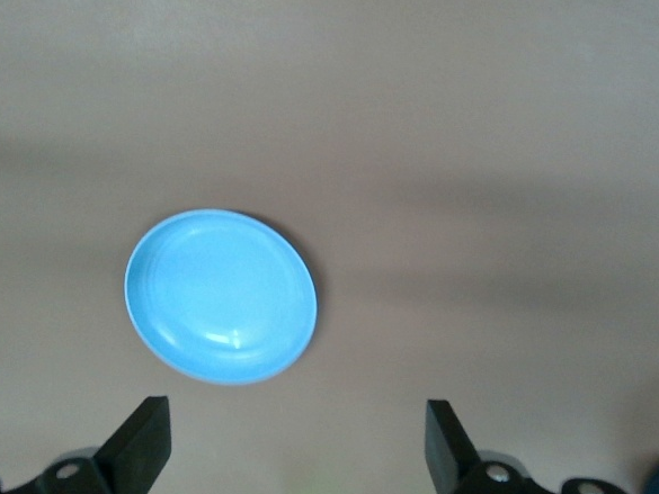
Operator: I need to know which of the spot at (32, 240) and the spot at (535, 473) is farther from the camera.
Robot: spot at (535, 473)
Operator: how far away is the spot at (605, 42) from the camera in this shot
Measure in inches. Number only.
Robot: 14.4
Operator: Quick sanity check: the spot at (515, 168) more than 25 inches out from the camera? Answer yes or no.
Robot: no
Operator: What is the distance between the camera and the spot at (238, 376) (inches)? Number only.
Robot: 19.0
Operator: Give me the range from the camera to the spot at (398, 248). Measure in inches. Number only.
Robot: 17.3
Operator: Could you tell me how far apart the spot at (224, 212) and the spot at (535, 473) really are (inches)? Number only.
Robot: 19.4
